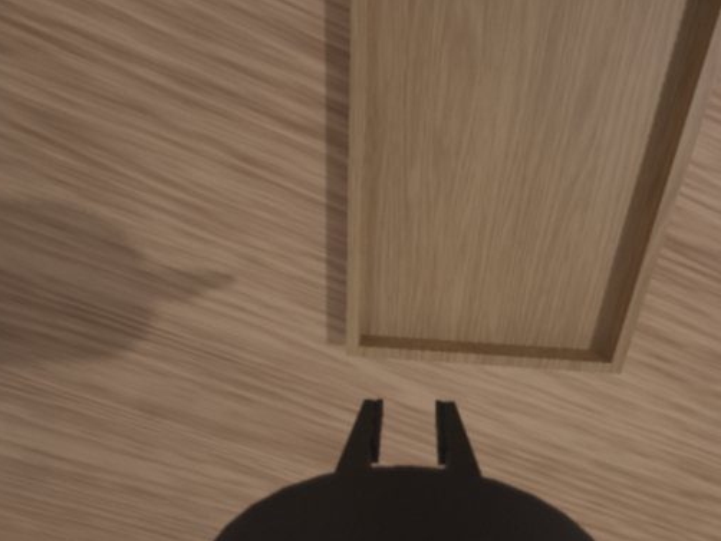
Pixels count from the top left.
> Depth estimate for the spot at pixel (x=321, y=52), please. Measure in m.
about 0.237 meters
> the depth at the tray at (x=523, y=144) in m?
about 0.240 meters
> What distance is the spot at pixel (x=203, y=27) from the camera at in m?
about 0.239 meters
